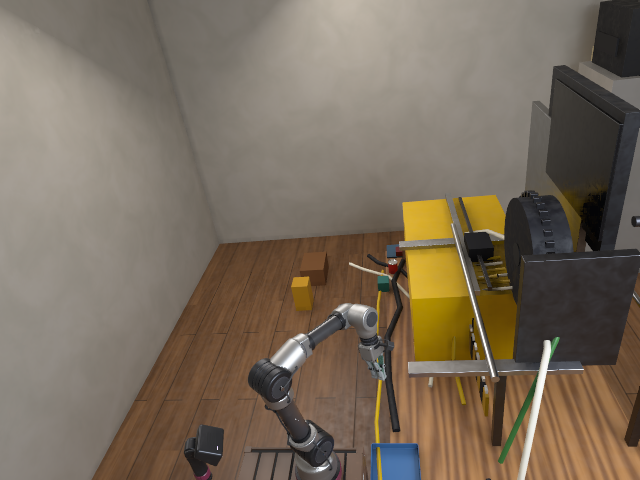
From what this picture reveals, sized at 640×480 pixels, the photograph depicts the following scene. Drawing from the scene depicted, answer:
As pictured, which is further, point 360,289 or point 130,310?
point 360,289

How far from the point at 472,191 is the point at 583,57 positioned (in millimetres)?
1455

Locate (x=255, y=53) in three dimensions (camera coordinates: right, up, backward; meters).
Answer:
(-0.577, 1.670, -4.192)

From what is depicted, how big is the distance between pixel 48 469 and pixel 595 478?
2.707 metres

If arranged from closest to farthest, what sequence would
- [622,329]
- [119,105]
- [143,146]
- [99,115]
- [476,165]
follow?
1. [622,329]
2. [99,115]
3. [119,105]
4. [143,146]
5. [476,165]

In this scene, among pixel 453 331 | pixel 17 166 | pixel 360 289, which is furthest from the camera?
pixel 360 289

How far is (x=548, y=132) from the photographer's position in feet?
7.183

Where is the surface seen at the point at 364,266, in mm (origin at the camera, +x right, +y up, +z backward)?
(428, -255, -4507)

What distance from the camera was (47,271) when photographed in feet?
8.831

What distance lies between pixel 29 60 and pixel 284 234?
2.953 metres

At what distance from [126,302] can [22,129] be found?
138.8cm

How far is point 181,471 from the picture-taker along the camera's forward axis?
9.491 feet

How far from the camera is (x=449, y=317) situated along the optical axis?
7.309 ft

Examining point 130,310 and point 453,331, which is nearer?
point 453,331

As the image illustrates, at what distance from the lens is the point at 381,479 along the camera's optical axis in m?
1.903

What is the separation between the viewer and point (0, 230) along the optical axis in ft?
7.850

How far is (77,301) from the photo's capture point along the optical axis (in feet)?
9.589

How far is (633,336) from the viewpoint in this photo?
3288 mm

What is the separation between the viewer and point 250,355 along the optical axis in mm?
3684

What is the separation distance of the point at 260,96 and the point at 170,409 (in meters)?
2.807

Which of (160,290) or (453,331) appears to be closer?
(453,331)

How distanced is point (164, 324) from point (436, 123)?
9.912 feet

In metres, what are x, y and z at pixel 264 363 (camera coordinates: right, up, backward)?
(-0.173, -0.385, -1.459)
